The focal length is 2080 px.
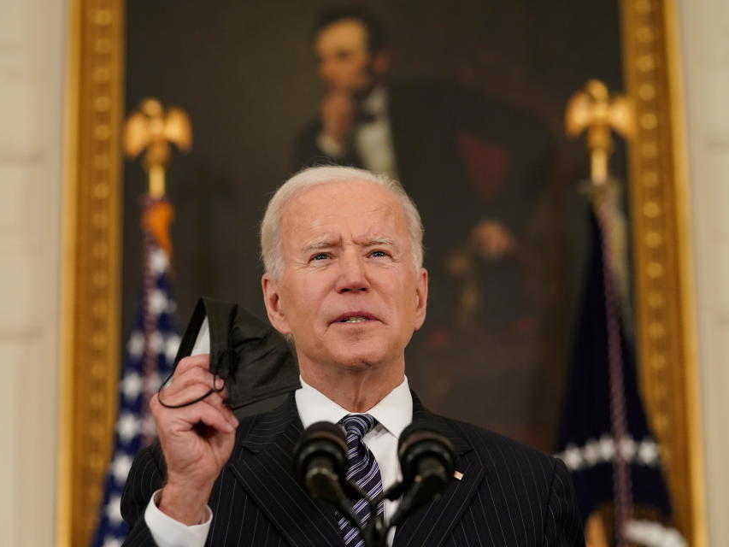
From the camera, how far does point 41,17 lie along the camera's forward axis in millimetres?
11055

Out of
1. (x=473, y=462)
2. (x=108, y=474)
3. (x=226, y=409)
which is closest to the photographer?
(x=226, y=409)

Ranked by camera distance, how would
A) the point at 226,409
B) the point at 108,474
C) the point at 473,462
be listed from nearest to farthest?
the point at 226,409 < the point at 473,462 < the point at 108,474

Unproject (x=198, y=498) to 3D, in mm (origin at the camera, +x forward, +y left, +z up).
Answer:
(3973, 317, -431)

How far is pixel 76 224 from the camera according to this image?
1054 cm

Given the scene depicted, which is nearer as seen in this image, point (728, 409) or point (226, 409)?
point (226, 409)

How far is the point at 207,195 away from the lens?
10664 mm

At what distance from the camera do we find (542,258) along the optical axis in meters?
10.5

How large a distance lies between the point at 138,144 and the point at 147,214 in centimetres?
49

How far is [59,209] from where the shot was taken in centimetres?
1069

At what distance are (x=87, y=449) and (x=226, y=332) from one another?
20.1 ft

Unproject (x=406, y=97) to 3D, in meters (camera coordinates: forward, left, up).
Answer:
(10.81, -0.22, 0.91)

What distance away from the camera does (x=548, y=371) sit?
1034 cm

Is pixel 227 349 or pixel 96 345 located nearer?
pixel 227 349

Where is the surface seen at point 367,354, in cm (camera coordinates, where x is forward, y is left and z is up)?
(465, -1, -18)

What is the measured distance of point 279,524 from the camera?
14.4ft

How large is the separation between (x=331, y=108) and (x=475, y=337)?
1456mm

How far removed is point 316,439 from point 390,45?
7673 mm

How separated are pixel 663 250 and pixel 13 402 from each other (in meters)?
3.33

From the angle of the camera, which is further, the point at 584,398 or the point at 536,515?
the point at 584,398

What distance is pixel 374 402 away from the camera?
486 centimetres

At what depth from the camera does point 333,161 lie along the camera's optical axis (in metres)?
10.6

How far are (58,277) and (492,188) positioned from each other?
226 cm
